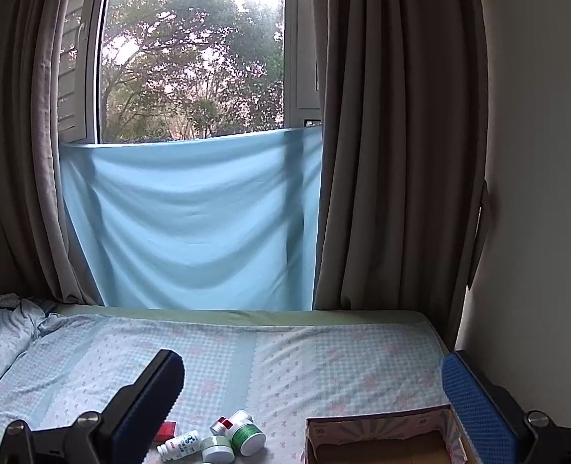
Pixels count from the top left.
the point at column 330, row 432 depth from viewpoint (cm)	52.1
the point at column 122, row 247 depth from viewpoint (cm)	124.6
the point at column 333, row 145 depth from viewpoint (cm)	90.5
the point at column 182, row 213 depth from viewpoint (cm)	119.5
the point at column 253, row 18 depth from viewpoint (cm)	100.6
